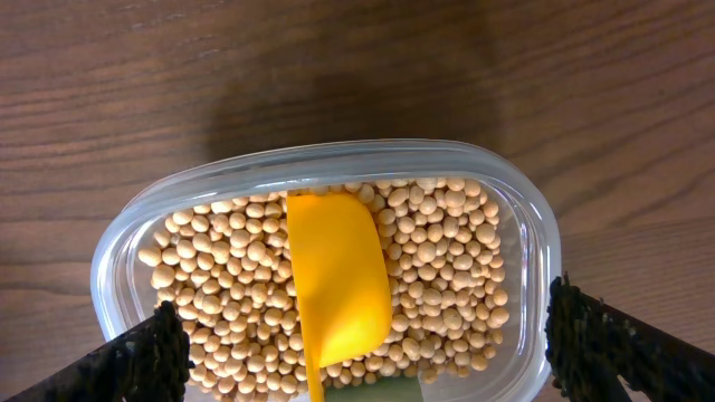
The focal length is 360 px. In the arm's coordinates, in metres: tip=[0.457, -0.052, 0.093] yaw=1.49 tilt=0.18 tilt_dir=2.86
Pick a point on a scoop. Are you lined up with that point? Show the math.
Scoop: at (336, 251)
Where the gripper would land: (350, 269)
Offset right in the image: about -0.006 m
Offset up in the image: about 0.007 m
Image right, in the arm's axes = (cos(yaw), sin(yaw)) = (cos(1.49), sin(1.49)) = (0.081, 0.997)
Image up, in the arm's axes = (-sin(yaw), cos(yaw)) = (-0.997, 0.081)
Move = offset right * image right + offset up * image up = -0.006 * (0.081, 0.997) + 0.007 * (-0.997, 0.081) = (-0.007, -0.005) m
New position = tip + move = (0.457, -0.052) + (-0.007, -0.005) = (0.450, -0.057) m
Length of the move = sqrt((-0.007)^2 + (-0.005)^2) = 0.009 m
Lined up (within 0.02 m)? 0.009 < 0.02, so yes
